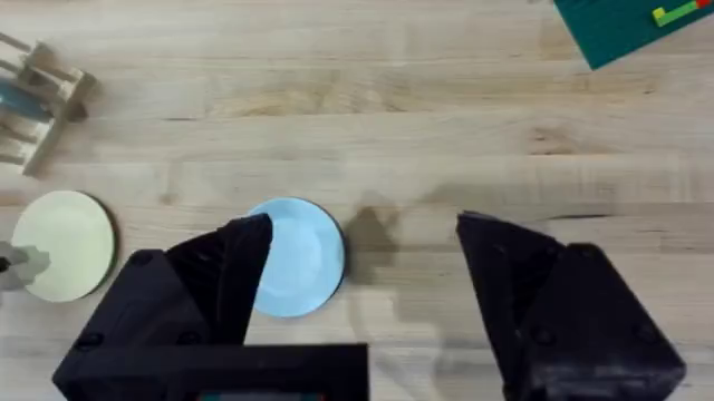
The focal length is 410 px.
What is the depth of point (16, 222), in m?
0.438
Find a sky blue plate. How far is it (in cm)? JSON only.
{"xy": [295, 256], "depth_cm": 39.5}
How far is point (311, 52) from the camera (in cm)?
41.6
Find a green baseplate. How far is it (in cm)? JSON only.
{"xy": [630, 26], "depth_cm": 38.0}
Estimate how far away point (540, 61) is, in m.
0.388
